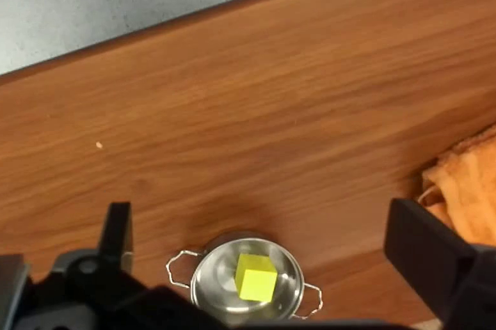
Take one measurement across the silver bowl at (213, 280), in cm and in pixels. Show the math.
True size ≈ 11.8 cm
Edges: (176, 285), (301, 272)
Apparent size = √((301 - 176)² + (285 - 272)²) = 126 px
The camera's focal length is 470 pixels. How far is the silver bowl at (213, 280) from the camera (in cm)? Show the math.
Depth = focal length × true size / apparent size = 470 × 11.8 / 126 = 44.0 cm
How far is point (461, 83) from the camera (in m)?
0.399
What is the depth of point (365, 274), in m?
0.455
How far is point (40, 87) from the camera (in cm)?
39.4
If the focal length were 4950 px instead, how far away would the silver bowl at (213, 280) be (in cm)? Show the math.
Depth = focal length × true size / apparent size = 4950 × 11.8 / 126 = 463.6 cm
